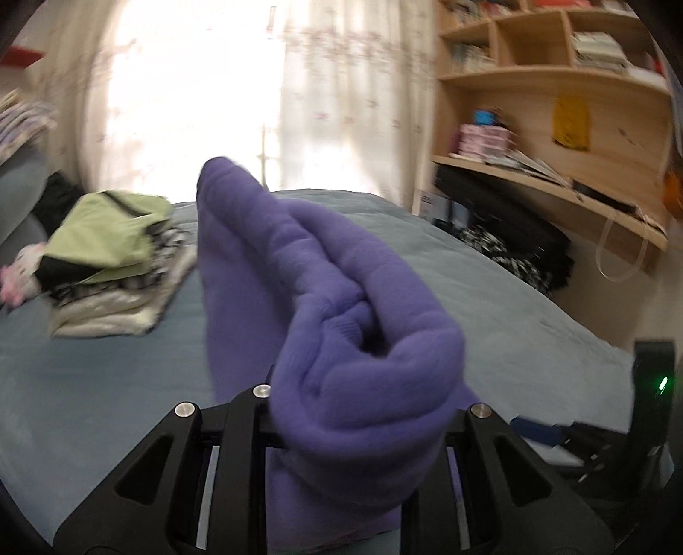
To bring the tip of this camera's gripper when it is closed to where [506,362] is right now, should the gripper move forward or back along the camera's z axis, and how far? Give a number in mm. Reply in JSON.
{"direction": "forward", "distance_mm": 236}

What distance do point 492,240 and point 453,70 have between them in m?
1.196

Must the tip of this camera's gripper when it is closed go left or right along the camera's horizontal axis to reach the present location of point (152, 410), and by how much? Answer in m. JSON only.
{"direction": "left", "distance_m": 0.246}

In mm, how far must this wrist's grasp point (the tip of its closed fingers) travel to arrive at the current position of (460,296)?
514

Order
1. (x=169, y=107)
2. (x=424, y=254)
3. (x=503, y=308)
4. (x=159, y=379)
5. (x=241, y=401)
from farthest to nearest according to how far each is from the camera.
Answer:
(x=169, y=107), (x=424, y=254), (x=503, y=308), (x=159, y=379), (x=241, y=401)

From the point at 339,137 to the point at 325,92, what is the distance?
1.016 ft

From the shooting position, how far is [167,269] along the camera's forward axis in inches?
19.68

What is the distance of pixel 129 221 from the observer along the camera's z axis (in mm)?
385

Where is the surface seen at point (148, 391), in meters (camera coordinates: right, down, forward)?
(-0.269, 0.172, 0.274)

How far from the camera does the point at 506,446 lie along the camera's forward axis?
4.9 centimetres

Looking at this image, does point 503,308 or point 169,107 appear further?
point 169,107

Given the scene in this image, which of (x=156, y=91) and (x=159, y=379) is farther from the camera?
(x=156, y=91)

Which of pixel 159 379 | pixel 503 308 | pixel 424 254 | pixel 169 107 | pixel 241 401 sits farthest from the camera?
pixel 169 107

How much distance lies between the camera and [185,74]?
1025 millimetres

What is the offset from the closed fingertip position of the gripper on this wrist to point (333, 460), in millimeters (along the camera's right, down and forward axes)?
(-1, 15, -75)

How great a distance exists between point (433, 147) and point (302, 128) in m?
0.853

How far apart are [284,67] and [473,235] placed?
148.3 centimetres

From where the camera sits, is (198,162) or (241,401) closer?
(241,401)

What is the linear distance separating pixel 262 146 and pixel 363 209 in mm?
787

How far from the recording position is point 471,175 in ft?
4.380

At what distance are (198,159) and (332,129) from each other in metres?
0.844

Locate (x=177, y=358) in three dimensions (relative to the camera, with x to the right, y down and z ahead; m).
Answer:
(-0.254, 0.139, 0.346)

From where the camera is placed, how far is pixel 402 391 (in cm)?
5.9

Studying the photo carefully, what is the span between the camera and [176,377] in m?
0.312

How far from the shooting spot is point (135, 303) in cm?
37.8

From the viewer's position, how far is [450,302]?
535 mm

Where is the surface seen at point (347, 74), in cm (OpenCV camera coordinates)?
(6.8, -123.3, 130.4)
